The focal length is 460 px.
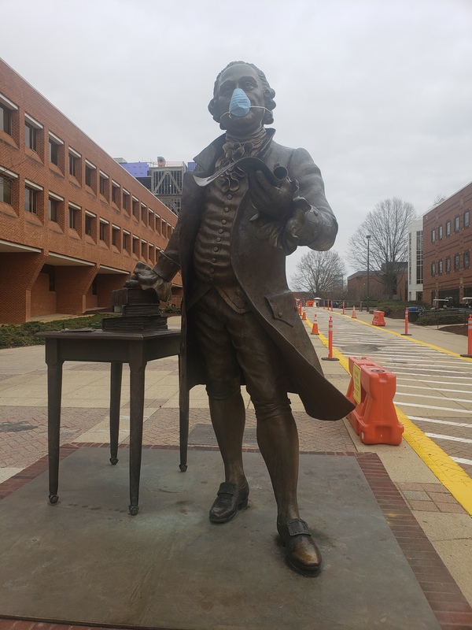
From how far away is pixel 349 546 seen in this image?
2.37 m

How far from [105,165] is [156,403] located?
1077 inches

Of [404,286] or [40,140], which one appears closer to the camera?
[40,140]

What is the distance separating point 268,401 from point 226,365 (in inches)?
15.1

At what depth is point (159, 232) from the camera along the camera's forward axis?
143ft

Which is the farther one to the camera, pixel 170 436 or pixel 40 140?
pixel 40 140

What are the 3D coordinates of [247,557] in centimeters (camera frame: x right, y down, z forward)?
(6, 120, 227)

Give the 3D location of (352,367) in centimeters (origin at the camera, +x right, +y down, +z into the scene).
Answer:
(155, 69, 607)

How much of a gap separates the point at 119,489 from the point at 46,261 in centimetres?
2445

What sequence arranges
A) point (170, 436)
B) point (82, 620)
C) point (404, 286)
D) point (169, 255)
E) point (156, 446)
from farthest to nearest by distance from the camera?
1. point (404, 286)
2. point (170, 436)
3. point (156, 446)
4. point (169, 255)
5. point (82, 620)

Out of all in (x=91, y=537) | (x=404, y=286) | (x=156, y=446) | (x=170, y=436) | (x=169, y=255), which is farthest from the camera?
(x=404, y=286)

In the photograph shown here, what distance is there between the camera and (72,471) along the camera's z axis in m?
3.47

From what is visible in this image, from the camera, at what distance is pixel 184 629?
1.79 metres

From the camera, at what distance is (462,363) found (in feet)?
37.1

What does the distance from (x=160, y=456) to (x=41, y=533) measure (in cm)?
137

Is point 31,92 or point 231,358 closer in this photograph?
point 231,358

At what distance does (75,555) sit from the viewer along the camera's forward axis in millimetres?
2289

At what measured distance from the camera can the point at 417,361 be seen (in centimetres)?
1149

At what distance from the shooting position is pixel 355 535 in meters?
2.48

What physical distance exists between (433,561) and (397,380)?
263 inches

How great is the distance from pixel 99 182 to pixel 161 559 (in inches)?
1215

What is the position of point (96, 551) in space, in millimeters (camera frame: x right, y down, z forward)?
(-709, 1200, 2326)

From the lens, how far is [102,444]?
14.1 ft
